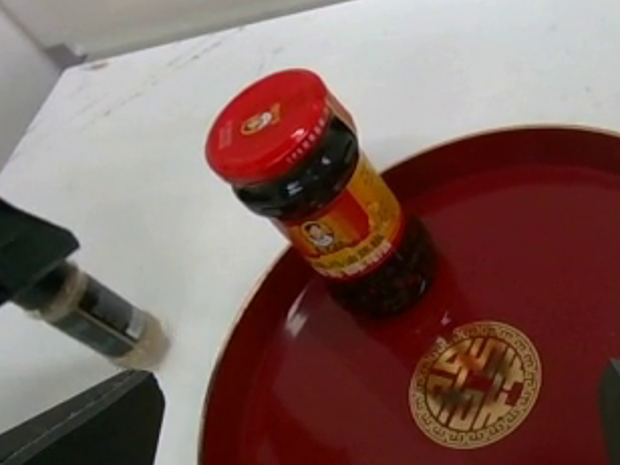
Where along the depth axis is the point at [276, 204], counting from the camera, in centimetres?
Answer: 37.2 cm
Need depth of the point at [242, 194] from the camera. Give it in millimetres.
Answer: 374 mm
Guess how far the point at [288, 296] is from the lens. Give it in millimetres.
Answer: 482 mm
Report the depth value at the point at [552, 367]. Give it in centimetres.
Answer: 37.0 cm
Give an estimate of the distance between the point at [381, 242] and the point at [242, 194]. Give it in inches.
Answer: 3.0 in
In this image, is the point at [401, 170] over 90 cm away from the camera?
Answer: no
